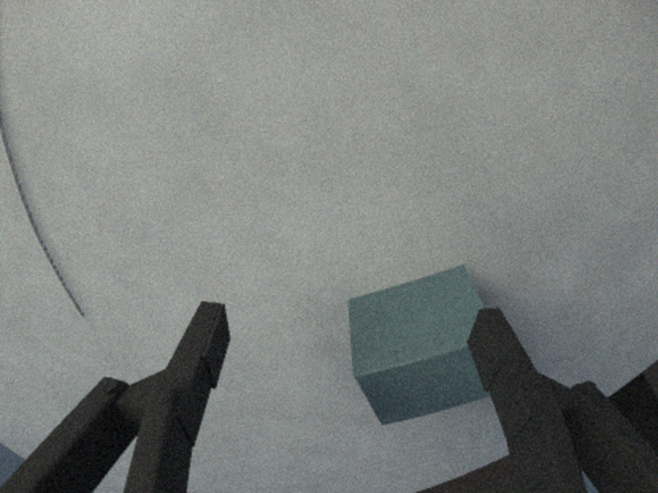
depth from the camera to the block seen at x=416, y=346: 14.2 cm
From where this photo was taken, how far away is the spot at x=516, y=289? 18.1 cm
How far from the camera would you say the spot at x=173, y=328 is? 19.4 cm
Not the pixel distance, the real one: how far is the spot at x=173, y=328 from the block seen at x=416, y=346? 13.4 cm
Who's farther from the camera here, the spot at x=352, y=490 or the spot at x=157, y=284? the spot at x=352, y=490
